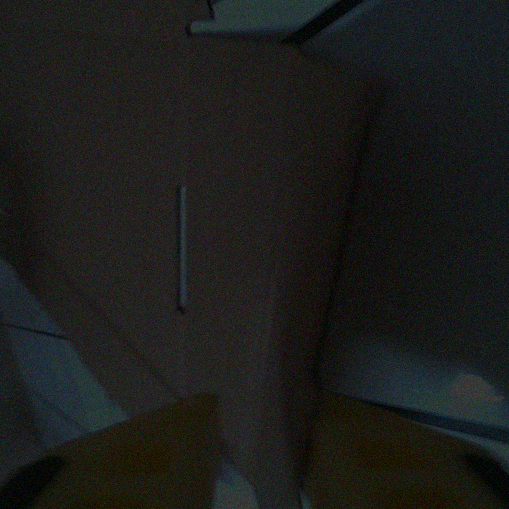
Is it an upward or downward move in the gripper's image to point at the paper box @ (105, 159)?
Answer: up
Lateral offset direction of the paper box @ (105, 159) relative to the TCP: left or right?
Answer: left
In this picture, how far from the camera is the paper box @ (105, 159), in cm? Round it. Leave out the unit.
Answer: 19
